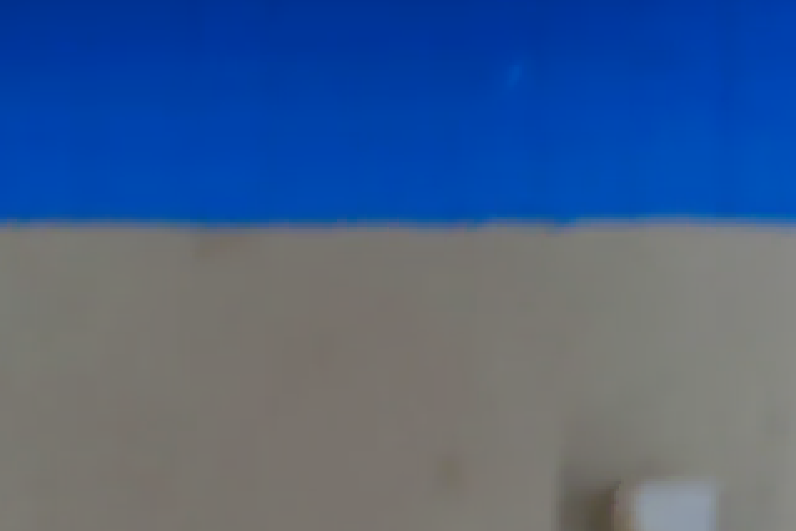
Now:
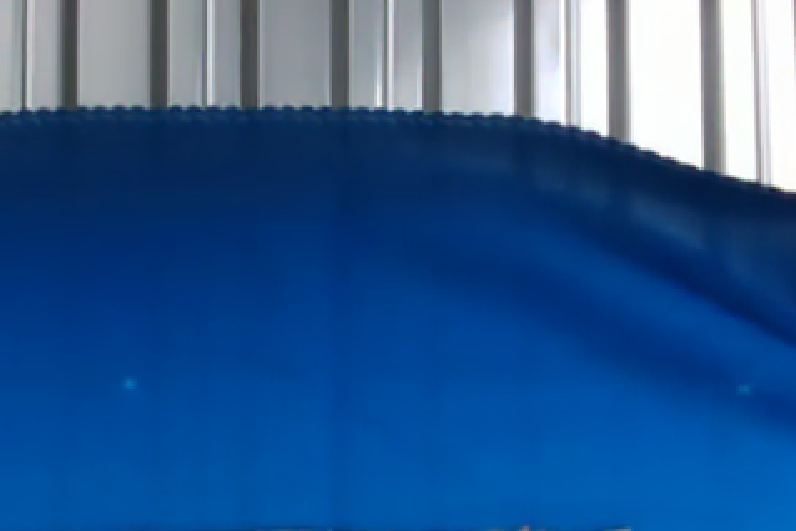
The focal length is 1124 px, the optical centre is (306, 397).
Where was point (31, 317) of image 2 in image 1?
[414, 15]
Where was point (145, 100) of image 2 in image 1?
out of view
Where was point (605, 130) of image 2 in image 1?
out of view
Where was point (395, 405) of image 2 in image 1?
[776, 103]
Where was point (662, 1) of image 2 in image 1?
out of view
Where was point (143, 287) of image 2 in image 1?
out of view
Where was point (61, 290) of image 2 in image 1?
out of view
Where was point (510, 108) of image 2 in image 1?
out of view
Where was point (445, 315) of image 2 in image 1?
out of view
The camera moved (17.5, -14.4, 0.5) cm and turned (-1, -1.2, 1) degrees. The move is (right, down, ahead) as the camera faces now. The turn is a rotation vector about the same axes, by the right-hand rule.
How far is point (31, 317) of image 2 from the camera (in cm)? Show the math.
In image 1: (414, 15)
Lens distortion: small
Corrected for the turn = (414, 15) rotated by (1, 1.2, -1) degrees = (432, -10)
Disparity in x = 432 − 31 = 401 px
Pixels from centre = 432 − 306 = 126 px
Depth = (focal length × move right − pixels from centre × move ahead) ÷ disparity = (1124 × 17.5 − 126 × 0.5) ÷ 401 = (19670 − 63) ÷ 401 = 19607 ÷ 401 = 48.9 cm
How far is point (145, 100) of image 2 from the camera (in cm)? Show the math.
In image 1: out of view, so can't triangulate
Estimated depth ≈ 49.6 cm
